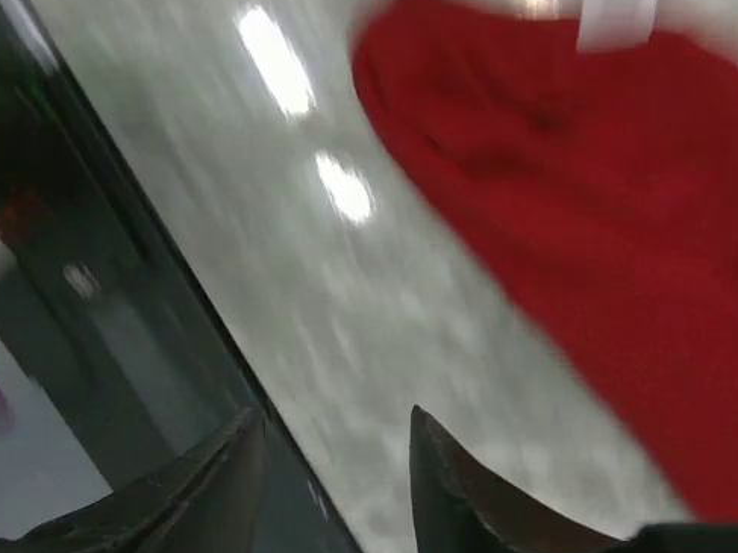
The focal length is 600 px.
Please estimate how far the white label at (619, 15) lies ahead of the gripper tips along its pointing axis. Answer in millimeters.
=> Close to 170 millimeters.
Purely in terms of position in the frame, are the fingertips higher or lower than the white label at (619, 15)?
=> In the frame, the fingertips appear lower than the white label at (619, 15).
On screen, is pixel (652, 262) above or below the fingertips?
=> In the image, pixel (652, 262) is above the fingertips.
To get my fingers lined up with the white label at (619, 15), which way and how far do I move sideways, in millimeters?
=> Roughly 108 millimeters to the right.
